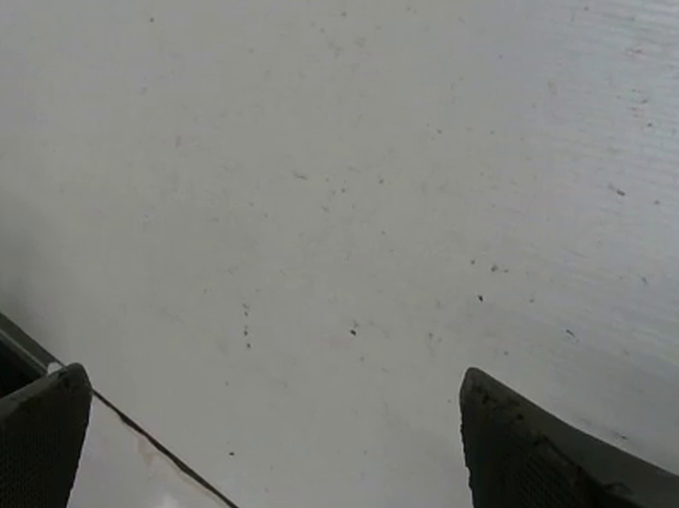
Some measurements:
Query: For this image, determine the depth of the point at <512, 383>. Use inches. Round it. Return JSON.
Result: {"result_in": 12}
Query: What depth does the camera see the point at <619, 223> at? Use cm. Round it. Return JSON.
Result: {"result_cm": 27}
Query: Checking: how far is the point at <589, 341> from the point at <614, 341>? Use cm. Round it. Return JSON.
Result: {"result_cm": 1}
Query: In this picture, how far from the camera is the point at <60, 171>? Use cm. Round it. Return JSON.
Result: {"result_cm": 51}
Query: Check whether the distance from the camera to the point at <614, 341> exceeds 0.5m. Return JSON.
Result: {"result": false}
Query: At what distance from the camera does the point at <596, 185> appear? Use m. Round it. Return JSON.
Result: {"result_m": 0.27}
